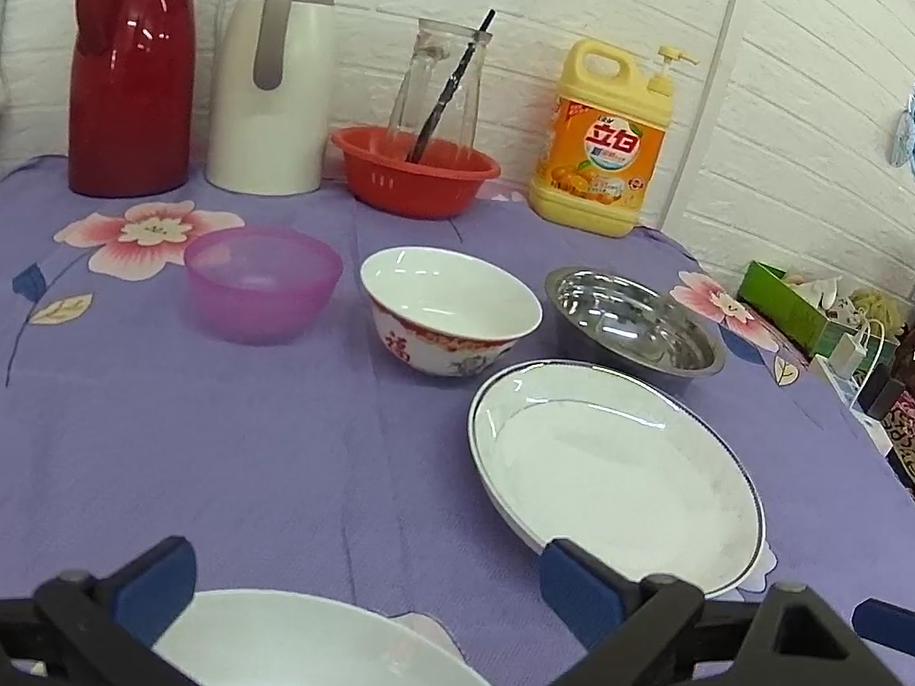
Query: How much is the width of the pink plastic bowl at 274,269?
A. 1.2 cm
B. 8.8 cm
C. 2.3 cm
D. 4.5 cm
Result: B
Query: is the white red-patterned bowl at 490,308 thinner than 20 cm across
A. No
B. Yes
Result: B
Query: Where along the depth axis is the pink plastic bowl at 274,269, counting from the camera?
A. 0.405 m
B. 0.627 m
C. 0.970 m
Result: A
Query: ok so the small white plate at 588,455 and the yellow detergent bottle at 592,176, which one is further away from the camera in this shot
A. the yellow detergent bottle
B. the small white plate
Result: A
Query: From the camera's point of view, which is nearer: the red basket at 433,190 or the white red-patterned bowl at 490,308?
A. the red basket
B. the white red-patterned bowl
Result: B
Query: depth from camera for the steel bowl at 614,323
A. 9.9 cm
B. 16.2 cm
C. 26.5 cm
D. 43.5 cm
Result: D
